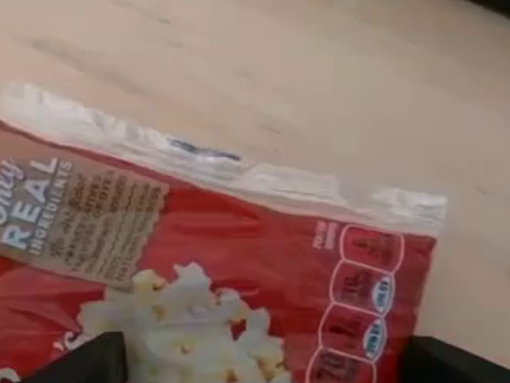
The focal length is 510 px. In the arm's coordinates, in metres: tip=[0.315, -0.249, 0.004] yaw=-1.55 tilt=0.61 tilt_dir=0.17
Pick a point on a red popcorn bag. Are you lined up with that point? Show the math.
Red popcorn bag: at (178, 318)
Going straight down, the gripper lands at: (259, 352)
Offset right in the picture ≈ -0.017 m
Offset up in the picture ≈ 0.007 m
Picture right, in the arm's axes = (cos(yaw), sin(yaw)) = (cos(-1.55), sin(-1.55)) = (0.021, -1.000)
Picture up, in the arm's axes = (-sin(yaw), cos(yaw)) = (1.000, 0.021)
Move = offset right × picture right + offset up × picture up = -0.017 × (0.021, -1.000) + 0.007 × (1.000, 0.021) = (0.007, 0.017) m
Goal = tip + move = (0.315, -0.249) + (0.007, 0.017) = (0.322, -0.232) m
Distance to move = √(0.007² + 0.017²) = 0.018 m
Lined up (within 0.02 m)? 0.018 < 0.02, so yes
